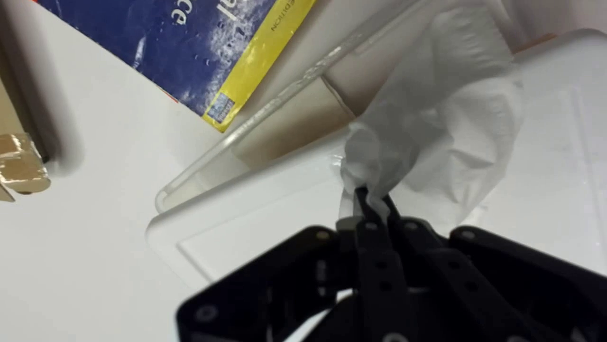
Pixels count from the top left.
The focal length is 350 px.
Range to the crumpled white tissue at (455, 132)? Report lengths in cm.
16.2

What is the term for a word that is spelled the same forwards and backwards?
Such a word is called a palindrome.

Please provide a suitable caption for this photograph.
A black robotic gripper works above a cluttered white surface.

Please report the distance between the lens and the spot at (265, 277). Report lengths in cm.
9.8

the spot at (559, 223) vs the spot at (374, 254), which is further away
spot at (559, 223)

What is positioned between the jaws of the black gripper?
A thin, crumpled white material is held between the jaws of the gripper.

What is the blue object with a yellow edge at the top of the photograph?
It appears to be a book or a similar printed item.

